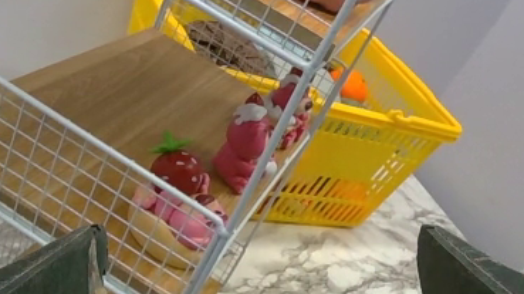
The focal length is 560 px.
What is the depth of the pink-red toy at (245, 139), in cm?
41.5
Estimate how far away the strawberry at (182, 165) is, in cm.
33.4
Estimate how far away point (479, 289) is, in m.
0.103
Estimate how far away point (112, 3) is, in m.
0.800
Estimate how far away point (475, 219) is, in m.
1.143
